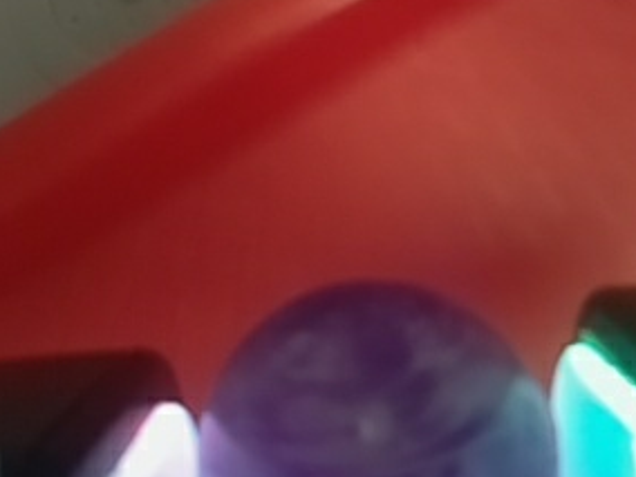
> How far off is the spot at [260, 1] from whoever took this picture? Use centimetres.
9.2 centimetres
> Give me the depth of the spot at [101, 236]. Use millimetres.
109 millimetres
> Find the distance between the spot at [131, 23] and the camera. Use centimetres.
17.6 centimetres
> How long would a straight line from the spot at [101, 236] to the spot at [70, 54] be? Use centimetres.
8.5 centimetres
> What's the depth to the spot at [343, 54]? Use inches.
3.9 inches
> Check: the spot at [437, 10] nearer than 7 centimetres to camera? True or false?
false
